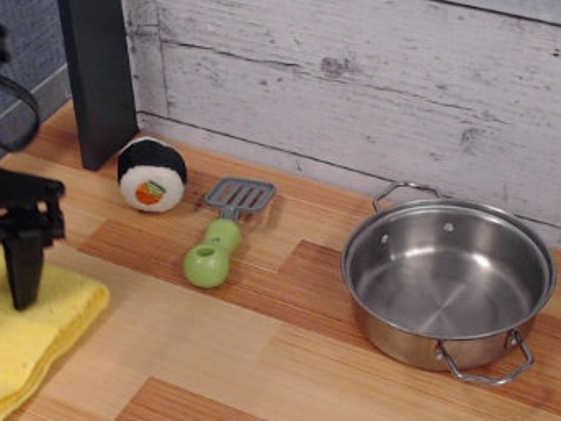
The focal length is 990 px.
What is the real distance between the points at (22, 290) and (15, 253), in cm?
2.6
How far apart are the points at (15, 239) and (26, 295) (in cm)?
3.8
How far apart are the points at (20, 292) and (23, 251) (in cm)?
2.8
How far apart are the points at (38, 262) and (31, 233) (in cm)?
1.8
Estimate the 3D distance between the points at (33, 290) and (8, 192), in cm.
5.5
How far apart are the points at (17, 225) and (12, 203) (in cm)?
1.3
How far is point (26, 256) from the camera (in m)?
0.47
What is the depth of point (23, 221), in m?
0.46
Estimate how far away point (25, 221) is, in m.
0.46
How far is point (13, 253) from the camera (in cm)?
46.3
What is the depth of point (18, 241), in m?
0.46
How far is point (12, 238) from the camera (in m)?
0.46
